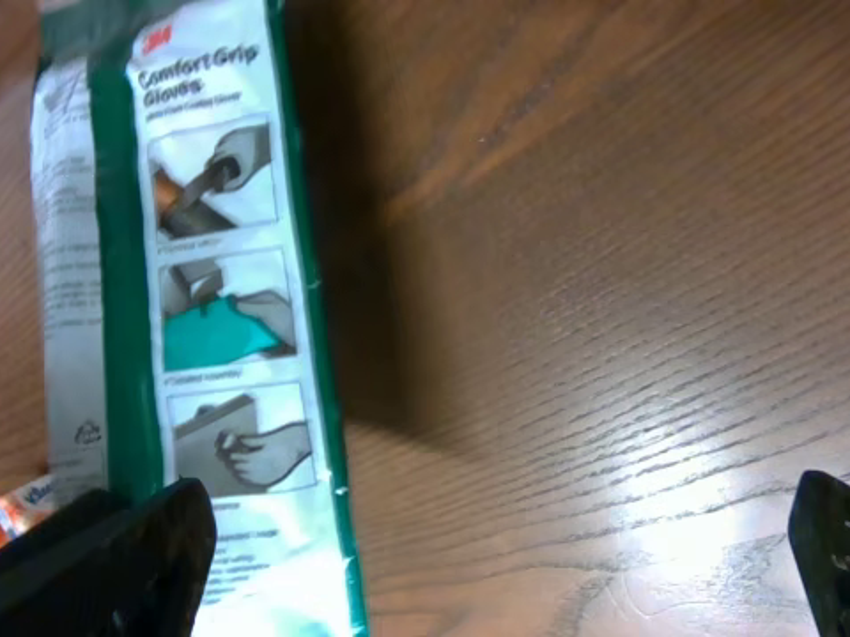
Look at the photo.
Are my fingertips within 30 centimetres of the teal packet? Yep
